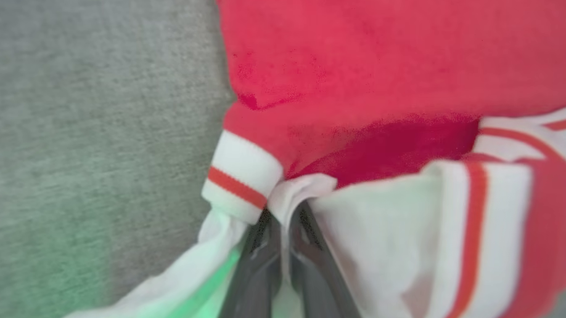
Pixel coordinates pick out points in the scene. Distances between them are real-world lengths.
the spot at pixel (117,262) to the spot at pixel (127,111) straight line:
0.046 m.
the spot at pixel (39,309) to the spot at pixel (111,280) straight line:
0.022 m.
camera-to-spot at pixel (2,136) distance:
0.085 m.
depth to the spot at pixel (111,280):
0.092 m.
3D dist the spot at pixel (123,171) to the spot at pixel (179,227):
0.024 m.
